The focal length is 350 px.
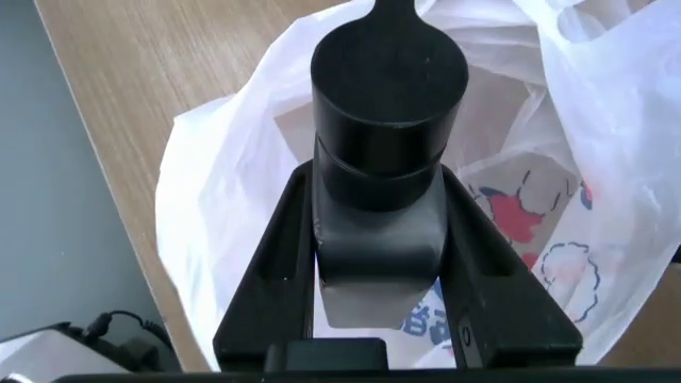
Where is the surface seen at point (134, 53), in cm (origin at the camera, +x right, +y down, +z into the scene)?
(-15.7, -10.4, 26.3)

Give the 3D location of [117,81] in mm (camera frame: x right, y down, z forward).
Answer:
(-164, -80, 254)

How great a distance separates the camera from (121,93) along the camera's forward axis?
9.89 inches

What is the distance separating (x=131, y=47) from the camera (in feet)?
0.868

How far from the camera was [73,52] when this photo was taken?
0.258m

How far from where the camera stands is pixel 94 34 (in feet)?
0.868

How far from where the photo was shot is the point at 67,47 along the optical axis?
25.8cm

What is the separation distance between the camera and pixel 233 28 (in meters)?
0.282

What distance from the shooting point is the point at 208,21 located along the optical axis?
28.2 cm

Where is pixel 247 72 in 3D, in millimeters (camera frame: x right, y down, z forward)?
(-72, -91, 269)

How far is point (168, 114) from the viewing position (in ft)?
0.824

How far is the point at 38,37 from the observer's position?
3.197 feet
